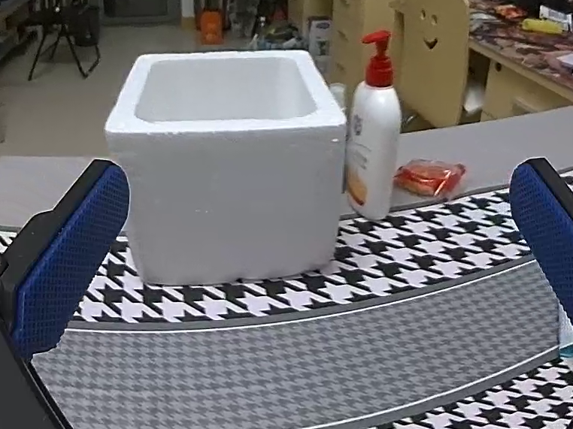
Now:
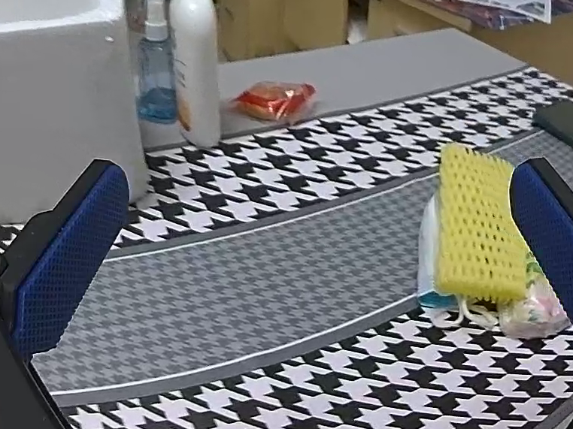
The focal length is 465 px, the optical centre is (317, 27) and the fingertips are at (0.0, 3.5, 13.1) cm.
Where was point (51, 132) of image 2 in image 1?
[263, 214]
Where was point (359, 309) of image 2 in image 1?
[514, 358]
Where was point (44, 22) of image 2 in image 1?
[274, 123]
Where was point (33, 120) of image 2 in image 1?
[248, 204]
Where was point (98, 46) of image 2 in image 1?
[324, 147]
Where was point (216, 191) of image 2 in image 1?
[389, 260]
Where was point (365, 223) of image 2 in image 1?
[516, 289]
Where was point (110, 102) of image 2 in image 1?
[323, 190]
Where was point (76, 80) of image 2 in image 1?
[298, 174]
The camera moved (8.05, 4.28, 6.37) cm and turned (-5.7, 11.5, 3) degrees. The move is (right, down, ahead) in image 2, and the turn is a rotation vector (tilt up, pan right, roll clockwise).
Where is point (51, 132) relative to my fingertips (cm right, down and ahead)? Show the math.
Match in image 1: (263, 214)
Lens distortion: too large to triangulate
Depth ≈ 27.6 cm
Right of the camera ≈ -18.3 cm
Down from the camera ≈ 7.2 cm
Offset = (right, down, depth) - fingertips = (-18.3, 7.2, 27.6) - (0.0, 3.5, 13.1) = (-18.3, 3.7, 14.5) cm
If I closed now, would that point be between the fingertips? no
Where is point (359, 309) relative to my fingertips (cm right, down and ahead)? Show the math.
Match in image 1: (514, 358)
Lens distortion: too large to triangulate
Depth ≈ 25.7 cm
Right of the camera ≈ 2.7 cm
Down from the camera ≈ 18.0 cm
Offset = (right, down, depth) - fingertips = (2.7, 18.0, 25.7) - (0.0, 3.5, 13.1) = (2.7, 14.5, 12.6) cm
If I closed now, would that point be between the fingertips? no
